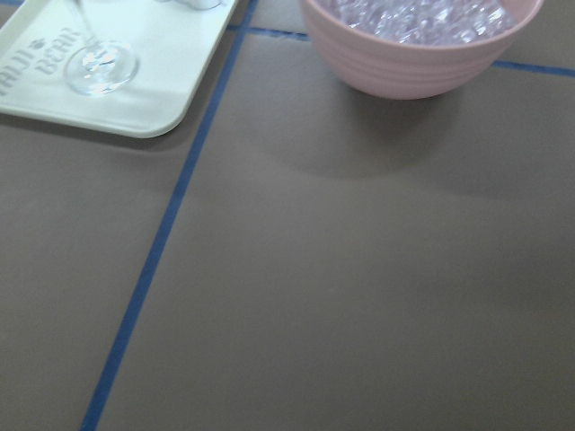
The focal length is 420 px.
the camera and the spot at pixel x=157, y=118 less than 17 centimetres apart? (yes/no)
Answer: no
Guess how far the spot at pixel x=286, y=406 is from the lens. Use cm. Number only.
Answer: 25.8
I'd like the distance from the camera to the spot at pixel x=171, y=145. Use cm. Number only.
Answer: 35.7
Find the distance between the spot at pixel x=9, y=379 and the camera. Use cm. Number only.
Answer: 25.5
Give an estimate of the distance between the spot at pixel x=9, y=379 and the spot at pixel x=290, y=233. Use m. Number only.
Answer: 0.204
